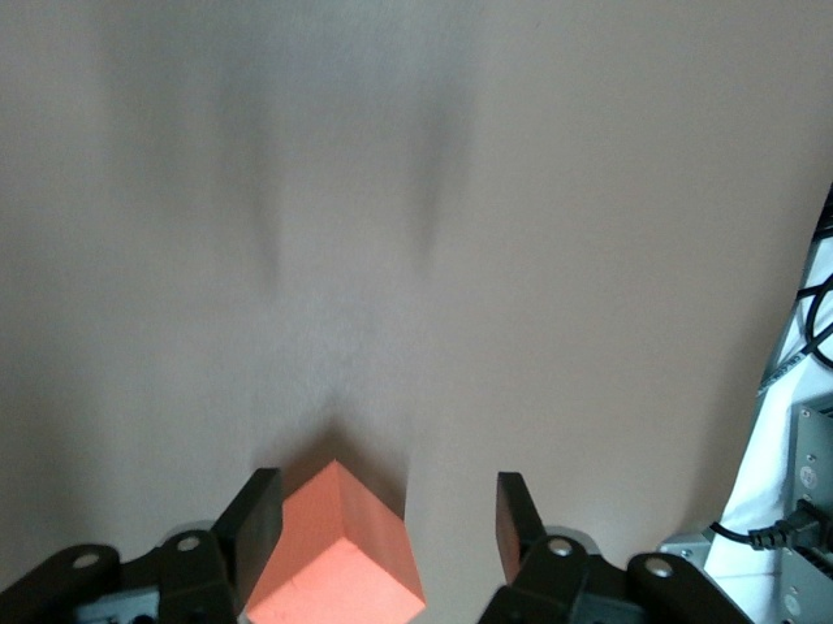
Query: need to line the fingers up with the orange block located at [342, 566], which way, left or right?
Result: left
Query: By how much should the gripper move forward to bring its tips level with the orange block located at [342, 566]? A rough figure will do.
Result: about 6 centimetres
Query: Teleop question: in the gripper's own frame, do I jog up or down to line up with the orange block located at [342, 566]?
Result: down
